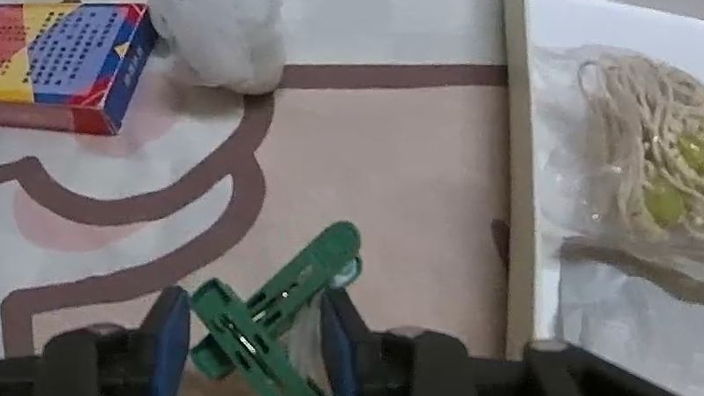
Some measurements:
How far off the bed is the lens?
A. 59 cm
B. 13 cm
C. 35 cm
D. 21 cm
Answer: D
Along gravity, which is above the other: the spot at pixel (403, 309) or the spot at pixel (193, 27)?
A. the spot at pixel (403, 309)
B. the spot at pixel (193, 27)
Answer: B
